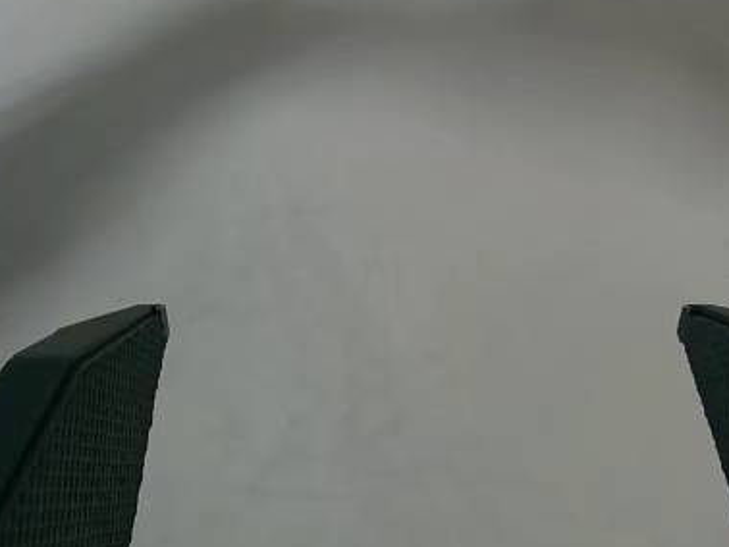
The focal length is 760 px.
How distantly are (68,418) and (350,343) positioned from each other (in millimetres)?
145

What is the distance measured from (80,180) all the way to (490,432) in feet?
0.54

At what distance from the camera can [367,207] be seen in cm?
24.6

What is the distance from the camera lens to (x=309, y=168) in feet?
0.85

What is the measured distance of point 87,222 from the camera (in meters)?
0.25

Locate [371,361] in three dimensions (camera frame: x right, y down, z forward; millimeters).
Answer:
(2, 24, 209)

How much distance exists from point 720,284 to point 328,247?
0.366 ft

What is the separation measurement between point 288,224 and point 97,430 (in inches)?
6.62

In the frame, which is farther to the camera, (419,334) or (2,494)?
(419,334)

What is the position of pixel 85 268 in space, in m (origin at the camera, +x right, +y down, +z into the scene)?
(-0.086, -0.001, 0.235)

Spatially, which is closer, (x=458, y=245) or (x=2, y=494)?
(x=2, y=494)

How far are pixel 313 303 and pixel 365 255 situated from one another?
2.3cm

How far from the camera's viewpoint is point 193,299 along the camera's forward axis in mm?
225

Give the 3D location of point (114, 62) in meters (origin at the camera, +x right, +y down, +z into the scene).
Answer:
(-0.104, -0.088, 0.312)

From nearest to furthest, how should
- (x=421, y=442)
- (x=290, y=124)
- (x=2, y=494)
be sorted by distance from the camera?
(x=2, y=494), (x=421, y=442), (x=290, y=124)

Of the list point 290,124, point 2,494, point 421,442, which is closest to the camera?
point 2,494

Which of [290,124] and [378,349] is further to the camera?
[290,124]

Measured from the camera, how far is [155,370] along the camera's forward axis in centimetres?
10.0

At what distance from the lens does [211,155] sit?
26.5 centimetres

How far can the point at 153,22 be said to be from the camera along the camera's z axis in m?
0.33

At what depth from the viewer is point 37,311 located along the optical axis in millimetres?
230

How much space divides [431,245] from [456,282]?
0.02m

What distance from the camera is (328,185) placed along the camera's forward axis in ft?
0.83
